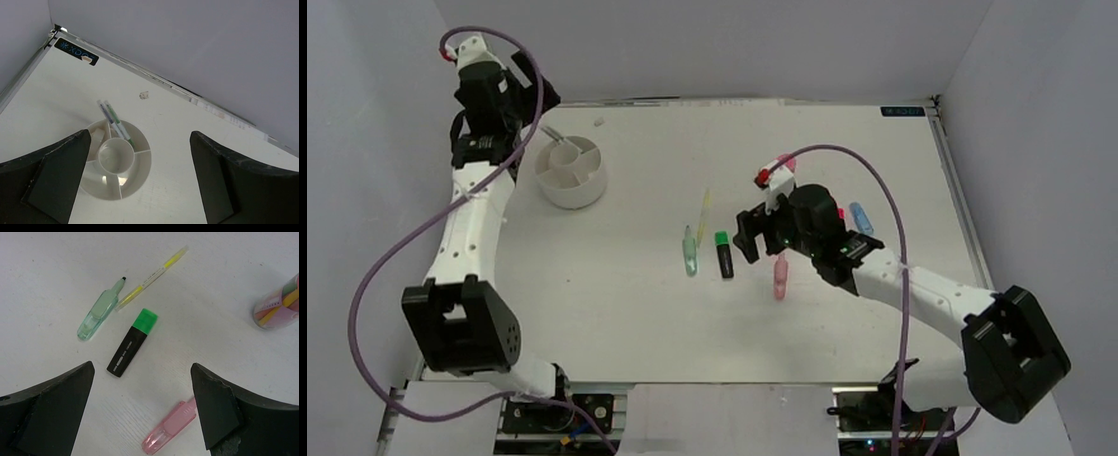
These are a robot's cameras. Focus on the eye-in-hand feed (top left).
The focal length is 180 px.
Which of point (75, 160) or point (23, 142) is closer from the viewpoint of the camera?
point (75, 160)

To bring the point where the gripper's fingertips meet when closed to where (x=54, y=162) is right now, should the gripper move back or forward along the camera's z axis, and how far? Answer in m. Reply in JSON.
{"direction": "back", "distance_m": 0.055}

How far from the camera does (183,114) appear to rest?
53.3 centimetres

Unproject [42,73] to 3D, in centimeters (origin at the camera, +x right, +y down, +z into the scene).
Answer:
(-24.5, -9.6, 43.1)

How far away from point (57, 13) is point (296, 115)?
717 mm

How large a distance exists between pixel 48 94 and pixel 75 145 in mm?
353

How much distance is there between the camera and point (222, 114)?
1.965 ft

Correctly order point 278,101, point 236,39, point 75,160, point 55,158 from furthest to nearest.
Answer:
point 278,101 → point 236,39 → point 75,160 → point 55,158

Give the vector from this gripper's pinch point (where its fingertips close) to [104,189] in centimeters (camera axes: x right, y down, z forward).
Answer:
(-7.3, 12.8, 19.8)

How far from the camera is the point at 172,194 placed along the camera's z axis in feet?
1.458

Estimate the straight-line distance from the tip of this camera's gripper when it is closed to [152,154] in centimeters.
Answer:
32.2

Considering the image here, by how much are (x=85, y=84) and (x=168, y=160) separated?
284 mm

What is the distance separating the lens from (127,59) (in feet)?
1.784

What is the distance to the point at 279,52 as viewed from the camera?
37.8 cm

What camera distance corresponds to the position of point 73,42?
492 millimetres

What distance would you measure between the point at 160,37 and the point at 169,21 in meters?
0.050

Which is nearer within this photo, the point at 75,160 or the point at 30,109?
the point at 75,160

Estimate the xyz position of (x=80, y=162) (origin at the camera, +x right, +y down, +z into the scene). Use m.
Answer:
(-0.047, 0.035, 0.131)

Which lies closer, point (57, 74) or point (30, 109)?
point (30, 109)

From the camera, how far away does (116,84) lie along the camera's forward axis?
48.9cm

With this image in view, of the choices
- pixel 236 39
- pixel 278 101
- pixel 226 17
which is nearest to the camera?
pixel 226 17

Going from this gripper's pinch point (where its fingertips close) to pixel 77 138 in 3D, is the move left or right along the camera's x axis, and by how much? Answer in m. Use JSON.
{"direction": "left", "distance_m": 0.042}

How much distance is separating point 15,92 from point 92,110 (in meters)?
0.169

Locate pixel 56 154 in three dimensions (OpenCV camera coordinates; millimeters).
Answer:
(-48, 22, 98)

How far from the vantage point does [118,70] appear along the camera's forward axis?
0.505 meters

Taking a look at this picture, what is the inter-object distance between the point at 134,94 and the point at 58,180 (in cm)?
40.9

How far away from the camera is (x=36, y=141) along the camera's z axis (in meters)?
0.380
